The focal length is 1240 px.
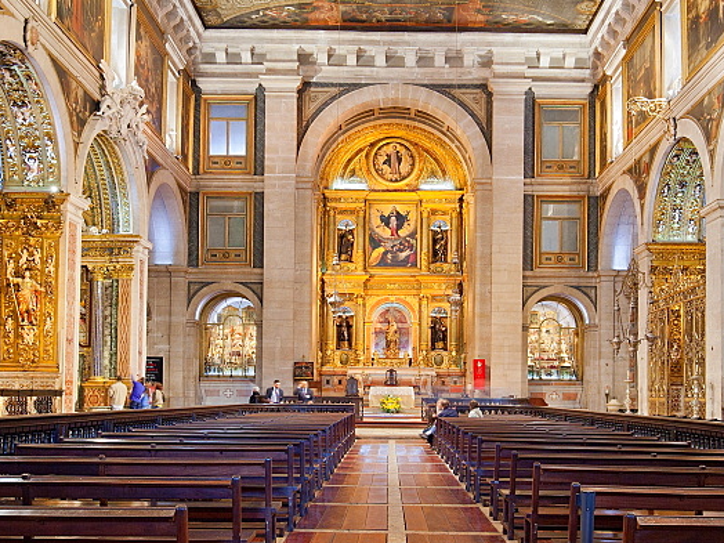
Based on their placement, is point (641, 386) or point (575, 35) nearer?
point (641, 386)

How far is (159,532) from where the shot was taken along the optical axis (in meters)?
4.20

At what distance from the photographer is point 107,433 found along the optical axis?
1325cm

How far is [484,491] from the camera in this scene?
465 inches

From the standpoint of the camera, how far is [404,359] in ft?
130

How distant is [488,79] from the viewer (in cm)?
3437

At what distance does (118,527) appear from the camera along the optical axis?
421cm

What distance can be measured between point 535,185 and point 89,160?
13918 millimetres

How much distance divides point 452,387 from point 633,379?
718 centimetres

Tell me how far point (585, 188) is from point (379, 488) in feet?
74.5

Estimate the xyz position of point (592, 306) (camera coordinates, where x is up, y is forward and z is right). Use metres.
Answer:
(-0.96, 34.63, 6.43)

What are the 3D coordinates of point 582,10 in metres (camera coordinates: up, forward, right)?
(6.84, 32.08, 5.78)

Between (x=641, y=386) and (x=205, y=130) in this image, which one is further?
(x=205, y=130)

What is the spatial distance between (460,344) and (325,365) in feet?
14.1

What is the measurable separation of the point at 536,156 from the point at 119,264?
13.2 m

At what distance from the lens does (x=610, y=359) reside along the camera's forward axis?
1360 inches

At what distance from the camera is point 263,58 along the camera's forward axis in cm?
3430

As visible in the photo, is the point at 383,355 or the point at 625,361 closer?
the point at 625,361

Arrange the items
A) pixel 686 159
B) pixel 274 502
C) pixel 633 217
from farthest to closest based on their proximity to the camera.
pixel 633 217 → pixel 686 159 → pixel 274 502

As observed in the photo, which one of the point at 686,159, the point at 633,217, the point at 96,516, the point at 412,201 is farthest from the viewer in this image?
the point at 412,201

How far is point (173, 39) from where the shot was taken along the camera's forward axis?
31219mm

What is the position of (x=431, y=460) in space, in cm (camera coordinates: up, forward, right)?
(-269, 1786, 100)

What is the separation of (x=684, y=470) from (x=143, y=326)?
71.6 feet
